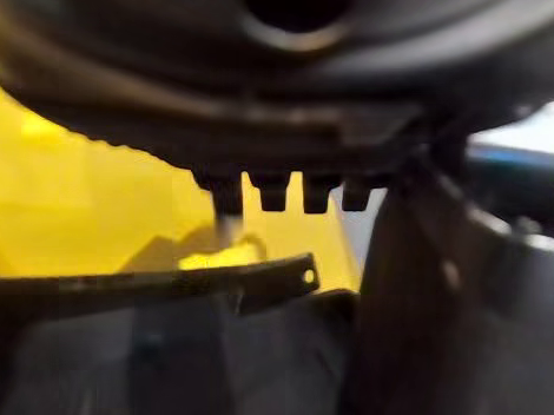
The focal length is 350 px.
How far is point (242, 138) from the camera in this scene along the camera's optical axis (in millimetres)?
61

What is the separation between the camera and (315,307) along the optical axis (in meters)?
0.137

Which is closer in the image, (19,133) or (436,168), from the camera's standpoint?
(436,168)

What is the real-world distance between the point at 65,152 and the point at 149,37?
0.104 m

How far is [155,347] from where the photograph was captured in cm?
9.2

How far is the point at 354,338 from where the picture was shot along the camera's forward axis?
0.245 feet

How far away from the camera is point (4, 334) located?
64mm

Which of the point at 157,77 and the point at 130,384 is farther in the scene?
the point at 130,384

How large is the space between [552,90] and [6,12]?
7.6 centimetres

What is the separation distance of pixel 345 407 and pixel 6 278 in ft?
0.237

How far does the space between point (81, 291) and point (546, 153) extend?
90 mm

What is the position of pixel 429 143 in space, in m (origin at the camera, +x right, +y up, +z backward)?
(0.025, 0.011, -0.057)

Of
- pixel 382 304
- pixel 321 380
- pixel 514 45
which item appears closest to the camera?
pixel 514 45

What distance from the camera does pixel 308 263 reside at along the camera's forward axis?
0.455 ft

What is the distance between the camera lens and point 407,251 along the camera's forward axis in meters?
0.059

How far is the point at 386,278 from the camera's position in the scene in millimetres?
63

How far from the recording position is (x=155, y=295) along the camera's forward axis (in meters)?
0.091

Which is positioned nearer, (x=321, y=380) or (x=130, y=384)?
(x=130, y=384)

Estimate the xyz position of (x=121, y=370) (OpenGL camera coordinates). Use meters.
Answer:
(-0.037, -0.039, -0.085)

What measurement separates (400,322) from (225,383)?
6.3cm

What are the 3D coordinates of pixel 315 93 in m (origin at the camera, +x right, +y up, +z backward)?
(0.006, 0.017, -0.052)

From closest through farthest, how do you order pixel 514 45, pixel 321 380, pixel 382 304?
1. pixel 514 45
2. pixel 382 304
3. pixel 321 380

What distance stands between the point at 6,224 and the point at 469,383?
0.445 ft
